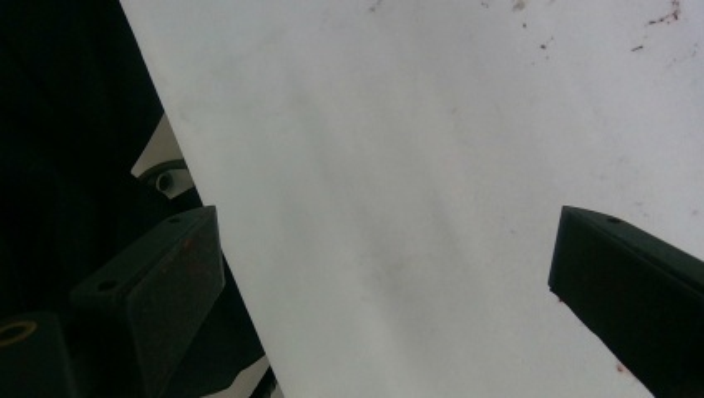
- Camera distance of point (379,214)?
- 18.4 cm
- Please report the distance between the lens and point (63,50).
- 29.0 cm
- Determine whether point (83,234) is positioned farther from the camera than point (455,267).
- Yes
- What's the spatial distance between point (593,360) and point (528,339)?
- 3.2 cm
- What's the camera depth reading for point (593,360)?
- 17.6 cm
